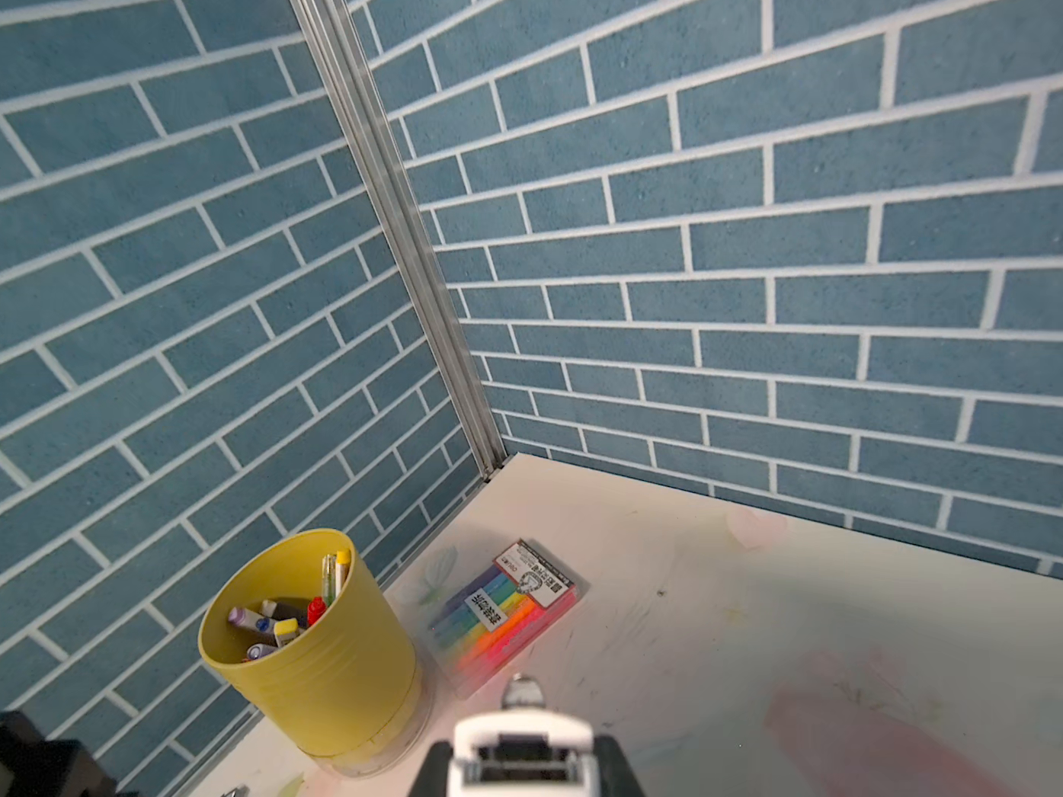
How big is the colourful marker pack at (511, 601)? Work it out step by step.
Real size: about 14.2 cm
Edge pixels: (439, 665), (553, 564)
Apparent size = sqrt((553 - 439)^2 + (665 - 564)^2) = 152 px
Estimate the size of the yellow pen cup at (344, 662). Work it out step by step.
Real size: about 18.9 cm
Edge pixels: (242, 568), (420, 732)
Apparent size = sqrt((420 - 242)^2 + (732 - 568)^2) = 242 px
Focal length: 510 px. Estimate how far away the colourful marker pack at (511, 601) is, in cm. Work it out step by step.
Depth = focal length * real size / apparent size = 510 * 14.2 / 152 = 47.6 cm
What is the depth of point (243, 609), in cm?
39.4
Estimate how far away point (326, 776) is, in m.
0.430
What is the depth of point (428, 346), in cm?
64.5
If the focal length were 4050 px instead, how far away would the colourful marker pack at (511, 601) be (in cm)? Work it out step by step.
Depth = focal length * real size / apparent size = 4050 * 14.2 / 152 = 378.4 cm
